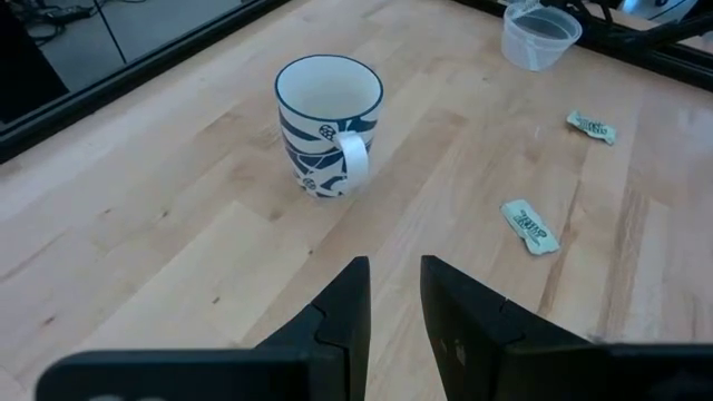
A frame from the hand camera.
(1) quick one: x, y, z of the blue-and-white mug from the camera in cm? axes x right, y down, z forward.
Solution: (-2.8, -10.4, 31.9)
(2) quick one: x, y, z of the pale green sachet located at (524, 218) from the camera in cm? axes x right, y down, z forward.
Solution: (16.5, 1.4, 36.0)
